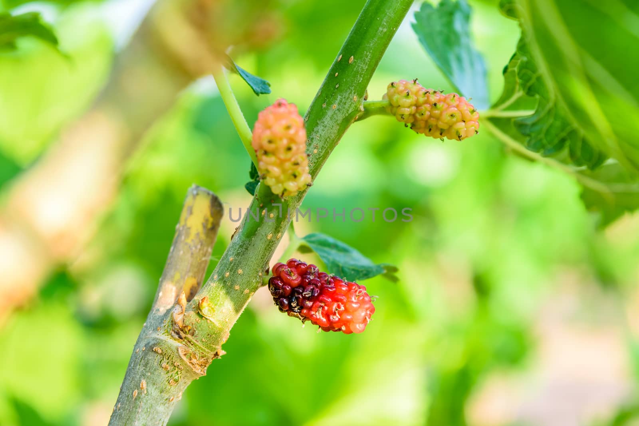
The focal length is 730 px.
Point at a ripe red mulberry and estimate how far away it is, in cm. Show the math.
Pixel: (321, 297)
Edge pixels: (271, 278), (369, 319)
Span in pixels = sqrt((369 - 271)^2 + (319 - 278)^2) = 106 px
Physical span: about 2.4 cm
Depth = focal length * physical span / span in pixels = 730 * 2.4 / 106 = 16.5 cm
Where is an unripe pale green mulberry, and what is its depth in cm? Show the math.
Pixel: (281, 149)
Edge pixels: (276, 102), (287, 196)
Span in pixels = sqrt((287 - 276)^2 + (196 - 102)^2) = 95 px
Physical span: about 1.9 cm
Depth = focal length * physical span / span in pixels = 730 * 1.9 / 95 = 14.6 cm
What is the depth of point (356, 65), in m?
0.16
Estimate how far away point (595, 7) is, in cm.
13.1
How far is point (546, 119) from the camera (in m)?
0.17
